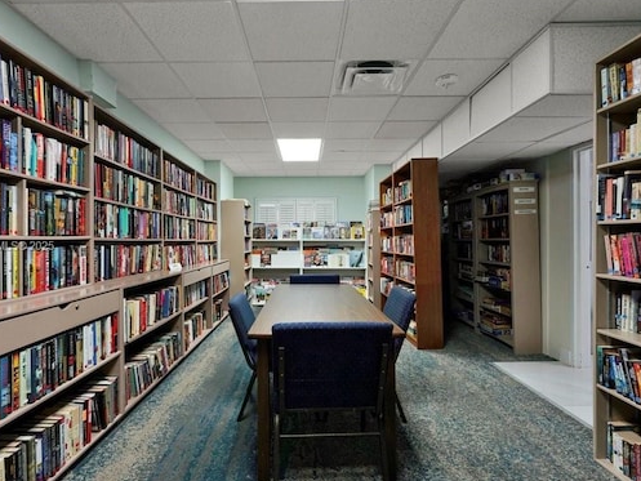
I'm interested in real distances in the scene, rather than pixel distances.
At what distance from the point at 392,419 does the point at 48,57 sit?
3.12 m

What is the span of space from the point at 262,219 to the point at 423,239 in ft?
13.3

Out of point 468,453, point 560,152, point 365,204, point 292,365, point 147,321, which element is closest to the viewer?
point 292,365

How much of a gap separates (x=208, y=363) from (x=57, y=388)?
195 cm

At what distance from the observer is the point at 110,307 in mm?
2306

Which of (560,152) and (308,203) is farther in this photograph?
(308,203)

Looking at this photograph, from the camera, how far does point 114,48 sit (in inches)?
102

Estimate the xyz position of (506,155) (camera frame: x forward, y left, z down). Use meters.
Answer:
(4.10, -1.98, -0.91)

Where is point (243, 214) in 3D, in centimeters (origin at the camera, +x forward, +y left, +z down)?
(631, 134, -44)

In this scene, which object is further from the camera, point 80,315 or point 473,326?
point 473,326

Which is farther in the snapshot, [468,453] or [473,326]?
[473,326]

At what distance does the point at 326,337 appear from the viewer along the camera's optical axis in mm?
1685

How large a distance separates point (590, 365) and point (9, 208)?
4.83 metres

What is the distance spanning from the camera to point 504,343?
4.48 meters

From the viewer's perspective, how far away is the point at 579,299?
3.74 metres

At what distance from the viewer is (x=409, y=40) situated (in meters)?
2.60

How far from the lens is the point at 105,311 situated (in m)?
2.24

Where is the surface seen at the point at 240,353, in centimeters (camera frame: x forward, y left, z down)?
(401, 89, 125)

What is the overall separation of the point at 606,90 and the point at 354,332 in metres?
1.95

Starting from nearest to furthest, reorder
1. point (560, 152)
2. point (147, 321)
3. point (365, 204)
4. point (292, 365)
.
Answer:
point (292, 365)
point (147, 321)
point (560, 152)
point (365, 204)

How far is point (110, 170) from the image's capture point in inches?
110

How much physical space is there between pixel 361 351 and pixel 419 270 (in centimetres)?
272

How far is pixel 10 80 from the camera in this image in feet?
6.08
